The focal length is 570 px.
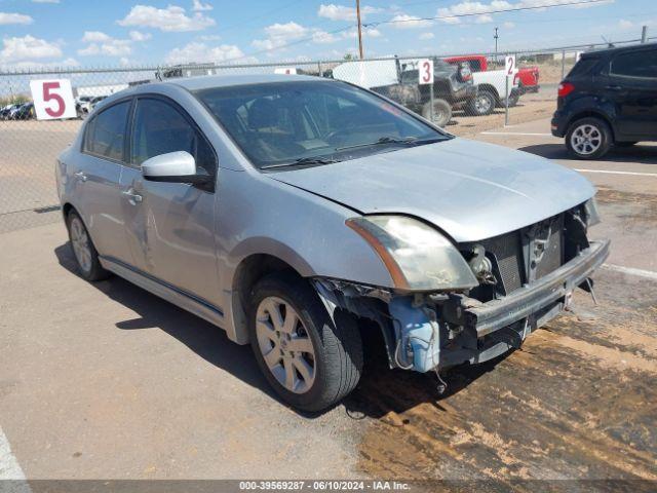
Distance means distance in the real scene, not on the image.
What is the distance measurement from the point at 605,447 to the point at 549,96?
83.7 feet

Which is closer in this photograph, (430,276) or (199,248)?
(430,276)

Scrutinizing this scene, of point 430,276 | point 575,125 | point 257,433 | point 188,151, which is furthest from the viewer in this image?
point 575,125

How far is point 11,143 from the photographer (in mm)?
23016

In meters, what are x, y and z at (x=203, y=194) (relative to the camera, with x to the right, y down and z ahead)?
(-0.73, -0.31, 3.36)

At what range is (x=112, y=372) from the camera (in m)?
3.81

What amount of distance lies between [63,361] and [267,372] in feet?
5.55

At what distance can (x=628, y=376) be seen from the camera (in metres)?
3.25

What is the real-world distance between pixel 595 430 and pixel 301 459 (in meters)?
1.46

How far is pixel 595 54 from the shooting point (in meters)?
9.30

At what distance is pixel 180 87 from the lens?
3.82 m

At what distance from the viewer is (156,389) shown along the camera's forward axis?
11.6 feet

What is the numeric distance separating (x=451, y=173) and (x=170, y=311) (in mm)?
2729

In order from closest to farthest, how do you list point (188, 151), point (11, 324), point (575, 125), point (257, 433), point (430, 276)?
point (430, 276)
point (257, 433)
point (188, 151)
point (11, 324)
point (575, 125)

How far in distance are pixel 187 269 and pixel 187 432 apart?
3.43 ft

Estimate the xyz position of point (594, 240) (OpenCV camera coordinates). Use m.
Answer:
(1.63, -0.03, 3.49)

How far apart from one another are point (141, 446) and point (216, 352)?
1027 mm

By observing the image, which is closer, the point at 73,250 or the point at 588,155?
the point at 73,250

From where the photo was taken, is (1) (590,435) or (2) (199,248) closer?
(1) (590,435)

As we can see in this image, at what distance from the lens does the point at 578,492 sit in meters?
2.43

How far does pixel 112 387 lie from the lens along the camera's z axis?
3607 mm

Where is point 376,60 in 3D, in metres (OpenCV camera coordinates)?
(1.16, -4.53, 13.85)

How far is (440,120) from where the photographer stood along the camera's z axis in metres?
16.5
